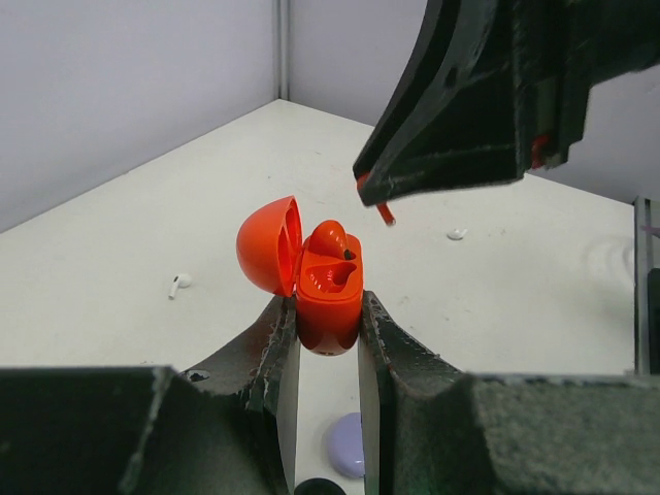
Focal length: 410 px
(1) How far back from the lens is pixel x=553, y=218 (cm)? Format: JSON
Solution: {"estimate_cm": 60.4}
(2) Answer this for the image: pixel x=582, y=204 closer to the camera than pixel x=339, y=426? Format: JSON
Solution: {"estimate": false}
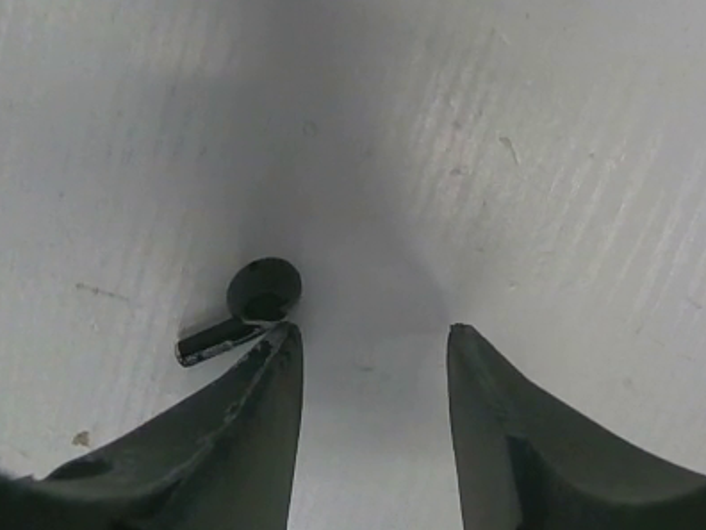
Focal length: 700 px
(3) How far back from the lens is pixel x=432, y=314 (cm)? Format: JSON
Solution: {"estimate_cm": 15.6}
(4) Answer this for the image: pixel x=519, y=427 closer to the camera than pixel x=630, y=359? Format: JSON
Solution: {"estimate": true}
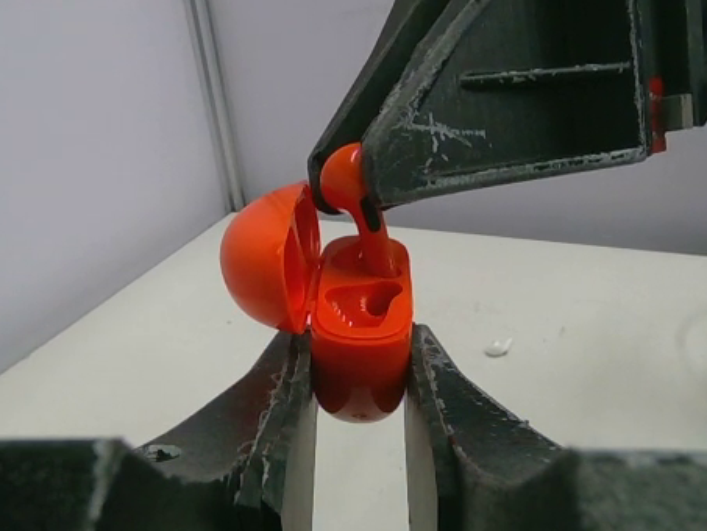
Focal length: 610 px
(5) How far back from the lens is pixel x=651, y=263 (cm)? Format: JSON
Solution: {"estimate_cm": 71.3}
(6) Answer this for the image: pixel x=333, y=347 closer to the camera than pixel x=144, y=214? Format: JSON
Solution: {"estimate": true}
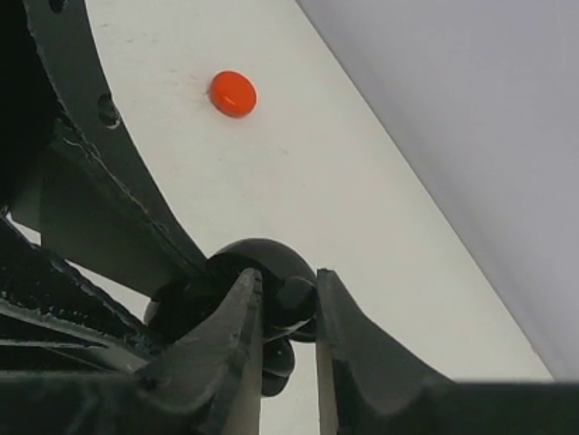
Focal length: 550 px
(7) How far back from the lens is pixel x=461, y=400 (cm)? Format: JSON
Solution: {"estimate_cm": 3.3}
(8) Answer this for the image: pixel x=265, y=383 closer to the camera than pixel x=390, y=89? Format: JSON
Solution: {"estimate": true}
